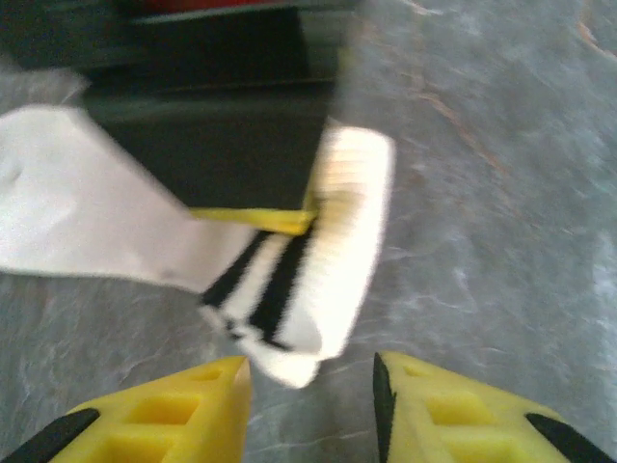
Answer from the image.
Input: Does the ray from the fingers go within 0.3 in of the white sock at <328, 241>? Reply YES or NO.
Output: NO.
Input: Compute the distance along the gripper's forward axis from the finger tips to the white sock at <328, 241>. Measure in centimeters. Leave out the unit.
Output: 3.3
